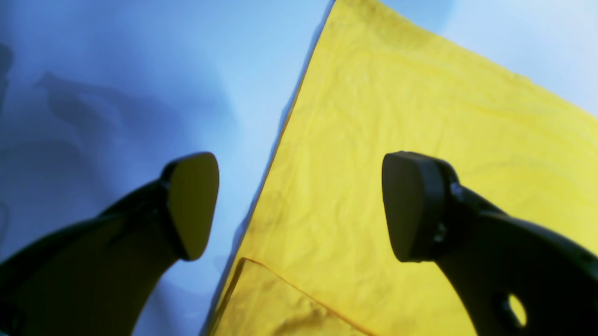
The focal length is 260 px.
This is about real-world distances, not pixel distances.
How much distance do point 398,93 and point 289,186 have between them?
0.138 metres

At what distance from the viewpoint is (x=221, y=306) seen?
19.3 centimetres

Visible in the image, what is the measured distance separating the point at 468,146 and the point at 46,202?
1.195 feet

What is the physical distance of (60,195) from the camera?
0.198m

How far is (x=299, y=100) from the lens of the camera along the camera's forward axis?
0.758ft

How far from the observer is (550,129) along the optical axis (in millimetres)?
256

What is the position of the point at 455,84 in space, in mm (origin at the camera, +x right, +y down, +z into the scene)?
(157, -85, 252)

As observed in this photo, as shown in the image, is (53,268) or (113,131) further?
(113,131)

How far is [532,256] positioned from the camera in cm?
5.0

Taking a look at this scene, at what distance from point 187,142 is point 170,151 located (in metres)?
0.015

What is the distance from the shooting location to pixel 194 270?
19.8 centimetres

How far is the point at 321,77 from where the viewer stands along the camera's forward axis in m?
0.238

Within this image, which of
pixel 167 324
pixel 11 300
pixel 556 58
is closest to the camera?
pixel 11 300

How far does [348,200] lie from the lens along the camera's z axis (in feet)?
0.718

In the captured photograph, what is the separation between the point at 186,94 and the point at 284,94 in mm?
84

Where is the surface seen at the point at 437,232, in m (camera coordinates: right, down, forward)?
(0.040, 0.018, 0.072)

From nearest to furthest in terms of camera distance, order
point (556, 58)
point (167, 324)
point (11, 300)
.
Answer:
point (11, 300)
point (167, 324)
point (556, 58)

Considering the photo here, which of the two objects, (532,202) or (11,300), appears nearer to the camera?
(11,300)

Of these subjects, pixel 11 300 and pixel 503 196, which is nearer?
pixel 11 300

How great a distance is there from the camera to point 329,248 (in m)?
0.210

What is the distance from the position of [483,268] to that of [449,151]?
0.675 feet

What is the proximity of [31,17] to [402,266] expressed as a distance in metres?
0.373

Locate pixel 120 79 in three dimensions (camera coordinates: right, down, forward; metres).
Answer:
(-0.149, -0.074, 0.215)
